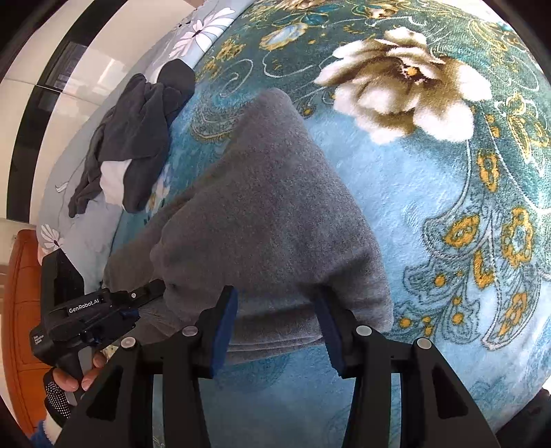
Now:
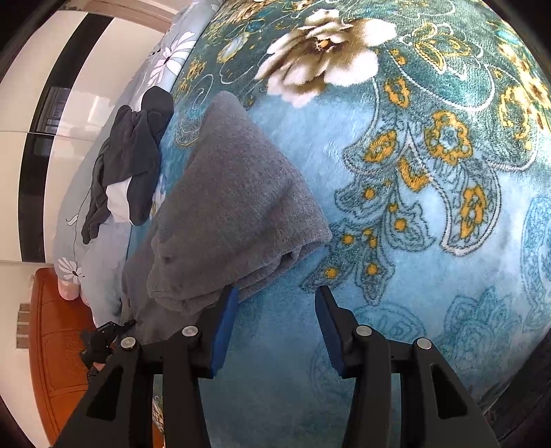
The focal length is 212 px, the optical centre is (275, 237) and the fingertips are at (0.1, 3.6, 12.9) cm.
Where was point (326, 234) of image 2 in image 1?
[385, 311]
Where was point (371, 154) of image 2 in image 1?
[451, 236]
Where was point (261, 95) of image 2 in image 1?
[325, 107]
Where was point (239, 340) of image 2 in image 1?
[247, 385]
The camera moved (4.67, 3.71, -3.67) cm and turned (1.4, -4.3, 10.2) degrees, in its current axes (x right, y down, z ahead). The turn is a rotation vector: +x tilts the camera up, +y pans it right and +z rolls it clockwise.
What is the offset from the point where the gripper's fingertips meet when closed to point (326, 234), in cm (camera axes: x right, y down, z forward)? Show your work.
Match in image 1: (385, 311)
Lens distortion: too large to triangulate
Depth by eye ≈ 12.6 cm
Right of the camera = (x - centre x) · depth / focal length = (326 - 275) · 12.6 / 212 = 3.0 cm
Down from the camera = (y - centre y) · depth / focal length = (234 - 237) · 12.6 / 212 = -0.2 cm
From the fingertips = (right, down, depth) - fingertips = (3.0, -0.2, 12.6) - (0.1, 3.6, 12.9) = (2.9, -3.8, -0.3) cm
Would the fingertips close on that exact spot? no
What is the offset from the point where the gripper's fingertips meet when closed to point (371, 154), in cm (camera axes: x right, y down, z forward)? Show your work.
Match in image 1: (451, 236)
Lens distortion: too large to triangulate
Depth by eye ≈ 12.2 cm
Right of the camera ≈ 6.3 cm
Down from the camera ≈ -5.4 cm
From the fingertips = (right, down, depth) - fingertips = (6.3, -5.4, 12.2) - (0.1, 3.6, 12.9) = (6.2, -9.0, -0.7) cm
Would the fingertips close on that exact spot? no
